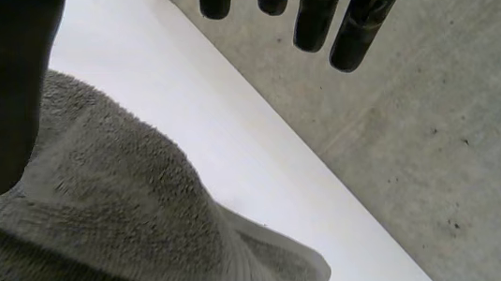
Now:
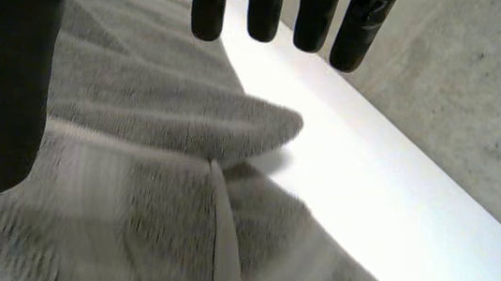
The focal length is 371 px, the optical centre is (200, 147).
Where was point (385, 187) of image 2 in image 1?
[345, 274]
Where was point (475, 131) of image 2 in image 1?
[428, 205]
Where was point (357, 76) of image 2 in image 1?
[315, 138]
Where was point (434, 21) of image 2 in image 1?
[390, 91]
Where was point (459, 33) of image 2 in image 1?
[413, 106]
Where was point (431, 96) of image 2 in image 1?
[386, 165]
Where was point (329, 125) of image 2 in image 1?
[287, 199]
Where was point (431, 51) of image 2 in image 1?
[387, 121]
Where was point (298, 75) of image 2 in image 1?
[256, 139]
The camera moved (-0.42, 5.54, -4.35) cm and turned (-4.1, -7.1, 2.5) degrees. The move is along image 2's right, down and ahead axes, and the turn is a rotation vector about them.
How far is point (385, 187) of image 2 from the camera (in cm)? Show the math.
Match in image 1: (345, 274)
Lens distortion: small
With the camera's turn undone = (345, 274) rotated by (4.1, 7.1, -2.5) degrees = (402, 244)
Parallax in y = 244 - 187 = 57 px
Pixels from centre = 244 - 147 = 97 px
Depth = (focal length × move down - pixels from centre × move ahead) / parallax = (371 × 5.54 - 97 × (-4.35)) / 57 = (2055.34 - (-421.95)) / 57 = 2477.29 / 57 = 43.5 cm
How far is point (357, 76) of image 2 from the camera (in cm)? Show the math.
Match in image 1: (315, 138)
Lens distortion: small
With the camera's turn undone = (315, 138) rotated by (4.1, 7.1, -2.5) degrees = (367, 104)
Parallax in y = 104 - 76 = 28 px
Pixels from centre = 104 - 147 = -43 px
Depth = (focal length × move down - pixels from centre × move ahead) / parallax = (371 × 5.54 - (-43) × (-4.35)) / 28 = (2055.34 - 187.05) / 28 = 1868.29 / 28 = 66.7 cm
